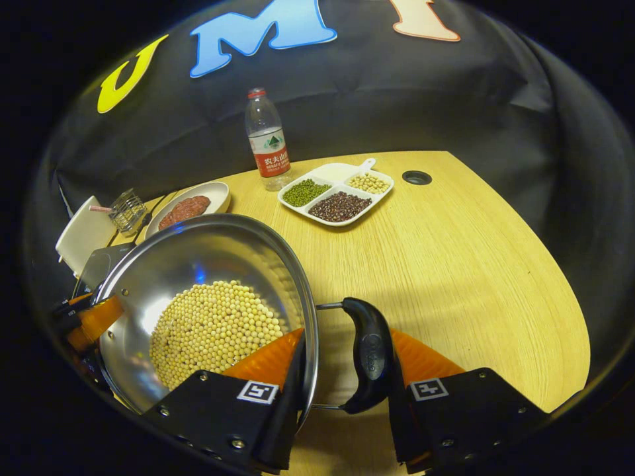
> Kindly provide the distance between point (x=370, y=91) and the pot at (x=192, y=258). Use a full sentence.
Measured in 3D, the distance from point (x=370, y=91) to the pot at (x=192, y=258) is 482 millimeters.
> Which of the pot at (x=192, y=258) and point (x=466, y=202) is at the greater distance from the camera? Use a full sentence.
Of the pair the pot at (x=192, y=258) and point (x=466, y=202), the one farther out is point (x=466, y=202).
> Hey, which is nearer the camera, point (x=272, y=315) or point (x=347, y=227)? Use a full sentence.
Of point (x=347, y=227) and point (x=272, y=315), the one nearer the lens is point (x=272, y=315).
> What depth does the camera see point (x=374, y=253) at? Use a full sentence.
The range from the camera to point (x=374, y=253) is 232 millimeters.
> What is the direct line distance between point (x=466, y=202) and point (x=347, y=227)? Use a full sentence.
Between point (x=466, y=202) and point (x=347, y=227), the distance is 198 millimeters.
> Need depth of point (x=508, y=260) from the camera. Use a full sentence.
The distance from the camera to point (x=508, y=260) is 174 millimeters.
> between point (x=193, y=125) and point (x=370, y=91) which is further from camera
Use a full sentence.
Given point (x=193, y=125) and point (x=370, y=91), the farther one from the lens is point (x=193, y=125).
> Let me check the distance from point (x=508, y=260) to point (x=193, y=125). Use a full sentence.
Between point (x=508, y=260) and point (x=193, y=125), the distance is 703 millimeters.
